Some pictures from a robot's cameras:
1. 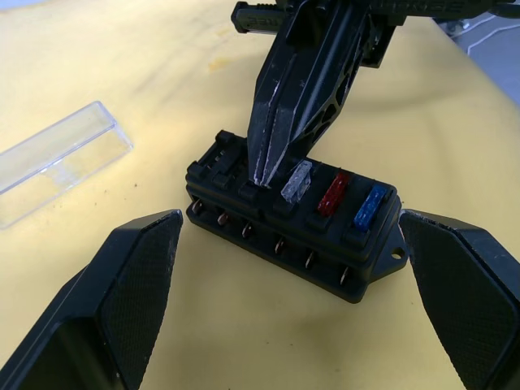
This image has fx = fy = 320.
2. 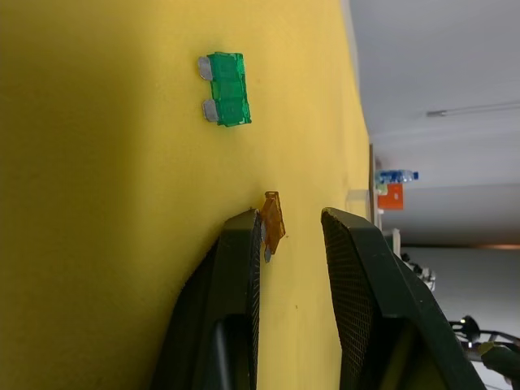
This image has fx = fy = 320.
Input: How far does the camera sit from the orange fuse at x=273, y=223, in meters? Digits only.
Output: 0.107
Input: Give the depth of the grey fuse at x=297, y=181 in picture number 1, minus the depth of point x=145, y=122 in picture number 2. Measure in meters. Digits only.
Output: 0.057
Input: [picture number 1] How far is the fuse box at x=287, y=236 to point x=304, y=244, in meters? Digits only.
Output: 0.008
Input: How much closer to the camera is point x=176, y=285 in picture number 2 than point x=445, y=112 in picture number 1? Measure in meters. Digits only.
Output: 0.120
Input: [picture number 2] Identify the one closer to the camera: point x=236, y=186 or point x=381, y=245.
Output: point x=381, y=245
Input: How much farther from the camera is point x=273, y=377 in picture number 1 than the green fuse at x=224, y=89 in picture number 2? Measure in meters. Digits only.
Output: 0.029
